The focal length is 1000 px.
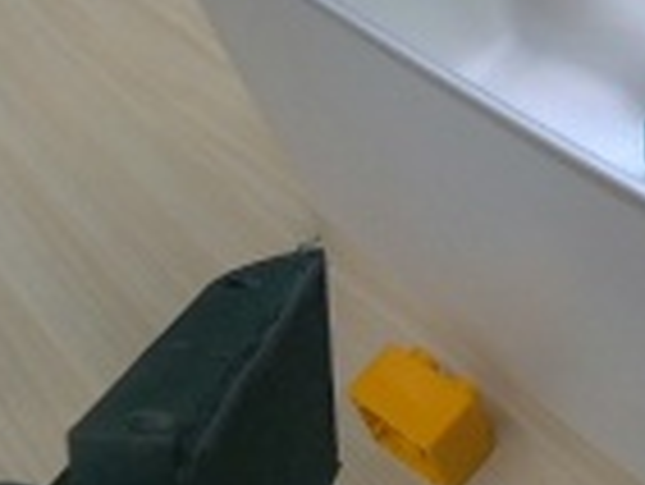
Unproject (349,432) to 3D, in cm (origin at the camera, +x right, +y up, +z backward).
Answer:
(0.9, -5.7, -30.5)

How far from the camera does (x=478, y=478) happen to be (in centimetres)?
28.1

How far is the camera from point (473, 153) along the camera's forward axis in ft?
0.597

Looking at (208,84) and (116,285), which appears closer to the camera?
(116,285)

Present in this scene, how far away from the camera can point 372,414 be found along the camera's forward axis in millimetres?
277

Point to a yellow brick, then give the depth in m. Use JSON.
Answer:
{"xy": [418, 414], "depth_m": 0.265}

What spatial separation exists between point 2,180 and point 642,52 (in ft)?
0.832

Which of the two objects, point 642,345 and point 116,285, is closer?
point 642,345

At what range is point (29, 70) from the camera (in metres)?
0.469

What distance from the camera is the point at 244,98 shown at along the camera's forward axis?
41.7 centimetres

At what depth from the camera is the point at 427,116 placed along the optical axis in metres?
0.187

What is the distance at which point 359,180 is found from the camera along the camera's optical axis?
26.5cm

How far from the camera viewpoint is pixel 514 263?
207mm

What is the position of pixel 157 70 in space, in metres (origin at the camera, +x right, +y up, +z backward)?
(-0.065, 0.072, -0.443)

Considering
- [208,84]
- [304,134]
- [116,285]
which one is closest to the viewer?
[304,134]

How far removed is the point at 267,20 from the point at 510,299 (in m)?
0.084

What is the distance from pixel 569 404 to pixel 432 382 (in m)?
0.038
